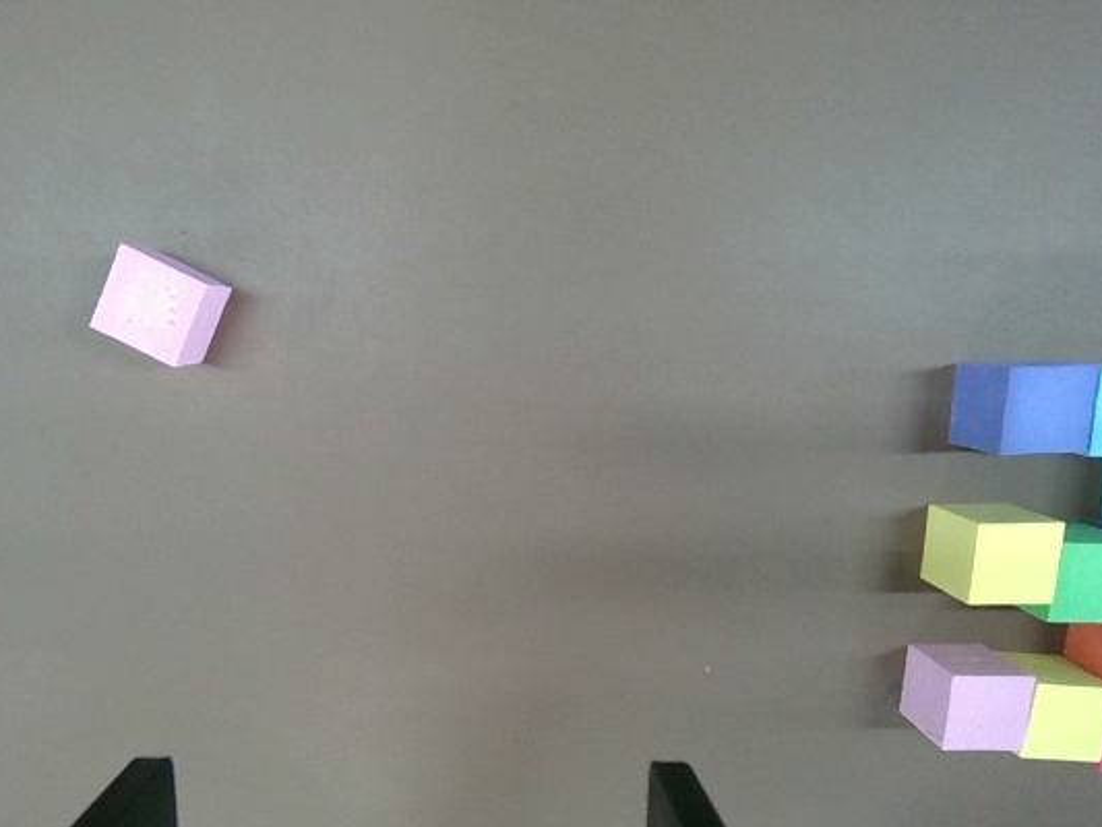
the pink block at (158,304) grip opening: 7.5 centimeters
